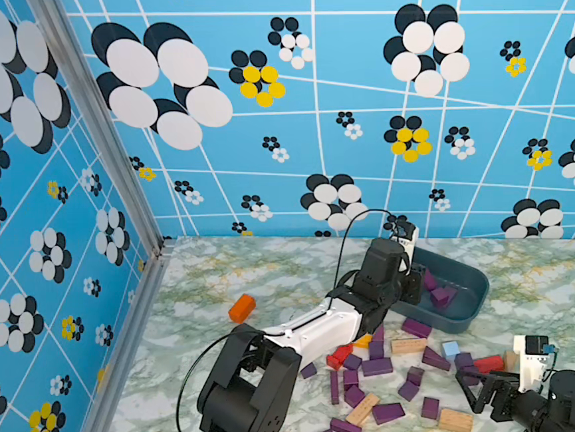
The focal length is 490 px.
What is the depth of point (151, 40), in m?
0.890
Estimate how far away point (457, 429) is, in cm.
91.1
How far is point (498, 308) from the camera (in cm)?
110.9
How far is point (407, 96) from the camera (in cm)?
97.4
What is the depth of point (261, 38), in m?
0.900
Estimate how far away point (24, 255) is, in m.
0.804
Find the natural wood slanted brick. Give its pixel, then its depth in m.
(357, 418), 0.926 m
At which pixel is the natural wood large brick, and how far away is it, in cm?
(450, 420), 90.5 cm
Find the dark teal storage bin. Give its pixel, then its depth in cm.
(471, 283), 110.3 cm
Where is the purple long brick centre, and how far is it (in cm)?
(383, 413), 93.7 cm
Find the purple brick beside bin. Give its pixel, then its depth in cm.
(412, 327), 106.0 cm
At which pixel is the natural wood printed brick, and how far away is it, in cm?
(401, 346), 102.5 cm
